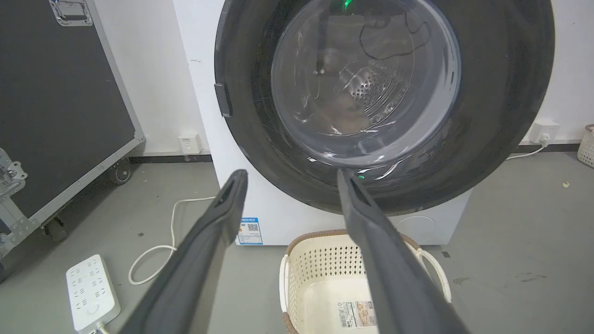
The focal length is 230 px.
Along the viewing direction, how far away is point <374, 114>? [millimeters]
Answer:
478 millimeters.
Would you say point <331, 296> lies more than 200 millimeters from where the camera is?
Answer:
Yes.
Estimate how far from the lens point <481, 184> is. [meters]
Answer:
0.876 meters.
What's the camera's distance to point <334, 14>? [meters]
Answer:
0.381 meters.
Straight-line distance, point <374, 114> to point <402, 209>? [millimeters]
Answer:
202 millimeters.
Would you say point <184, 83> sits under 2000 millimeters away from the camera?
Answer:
Yes.
